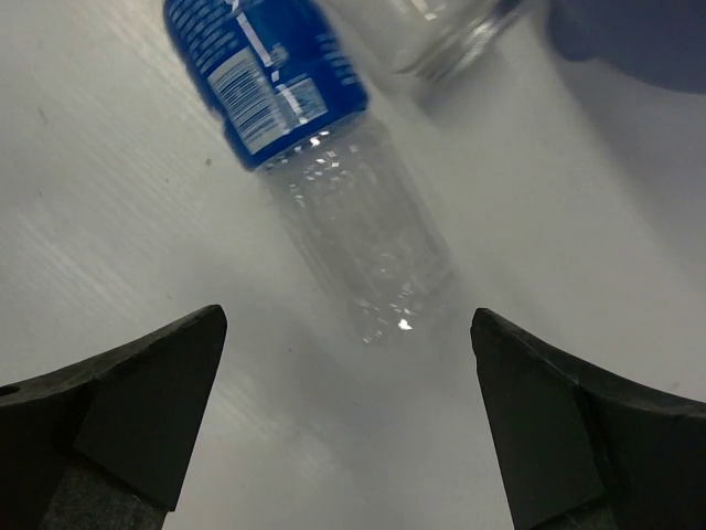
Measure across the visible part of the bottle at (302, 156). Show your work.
Real size ≈ 6.6 cm
Opposite edges: (263, 179), (372, 118)
Apparent size = √((372 - 263)² + (179 - 118)²) = 125 px
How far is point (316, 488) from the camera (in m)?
0.263
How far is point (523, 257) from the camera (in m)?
0.257
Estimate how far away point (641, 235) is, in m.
0.267
